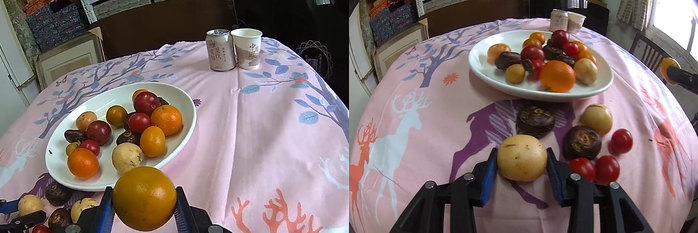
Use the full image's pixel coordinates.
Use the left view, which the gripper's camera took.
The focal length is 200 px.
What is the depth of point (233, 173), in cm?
22.0
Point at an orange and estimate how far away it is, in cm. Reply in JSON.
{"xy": [144, 198], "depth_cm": 9.8}
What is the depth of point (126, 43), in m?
1.199
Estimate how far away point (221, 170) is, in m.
0.230
